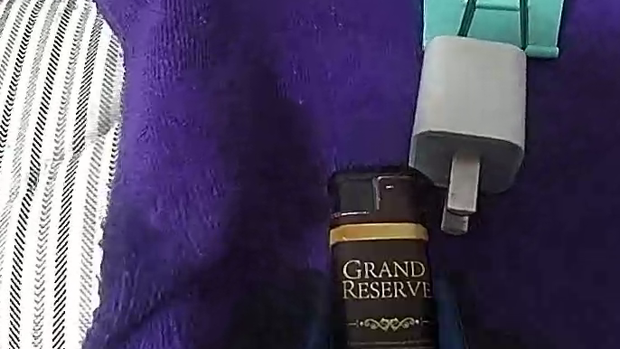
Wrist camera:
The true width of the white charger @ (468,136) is 2.5 cm.
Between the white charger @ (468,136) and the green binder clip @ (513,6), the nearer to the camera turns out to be the white charger.
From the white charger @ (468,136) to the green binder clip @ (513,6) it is 5.4 cm.
